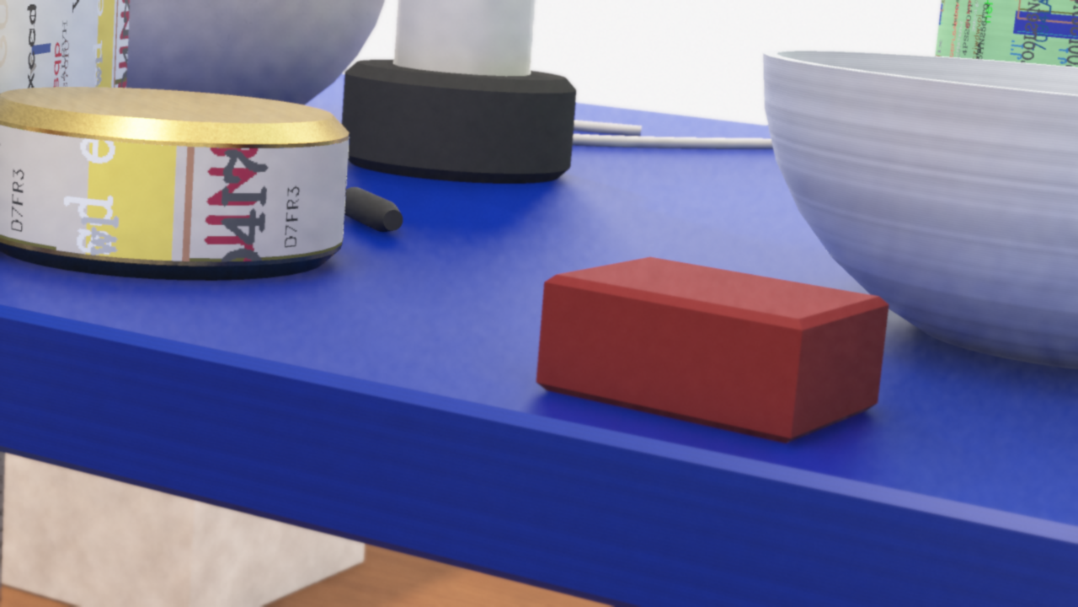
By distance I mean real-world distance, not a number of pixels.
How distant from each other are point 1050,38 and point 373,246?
0.215 metres

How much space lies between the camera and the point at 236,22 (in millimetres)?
710

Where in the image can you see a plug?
[372, 210]

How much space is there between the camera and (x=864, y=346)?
33.6 centimetres

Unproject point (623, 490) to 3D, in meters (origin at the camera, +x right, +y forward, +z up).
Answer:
(0.014, 0.315, -0.031)

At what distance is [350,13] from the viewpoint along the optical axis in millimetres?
743

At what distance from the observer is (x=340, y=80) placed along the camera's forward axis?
3.407 feet

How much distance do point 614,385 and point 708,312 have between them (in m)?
0.023

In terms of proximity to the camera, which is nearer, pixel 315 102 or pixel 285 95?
pixel 285 95

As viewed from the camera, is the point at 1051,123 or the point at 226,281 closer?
the point at 1051,123

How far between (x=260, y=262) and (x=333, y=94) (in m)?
0.528

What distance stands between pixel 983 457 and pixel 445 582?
211.9 cm

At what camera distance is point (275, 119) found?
1.420ft

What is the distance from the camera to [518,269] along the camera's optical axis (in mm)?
469

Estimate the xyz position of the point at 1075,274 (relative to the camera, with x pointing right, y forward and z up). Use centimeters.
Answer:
(10.4, 36.8, 0.6)

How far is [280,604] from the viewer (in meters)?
2.274

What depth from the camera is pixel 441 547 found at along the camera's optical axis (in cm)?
33.3

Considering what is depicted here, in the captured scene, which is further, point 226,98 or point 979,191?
point 226,98
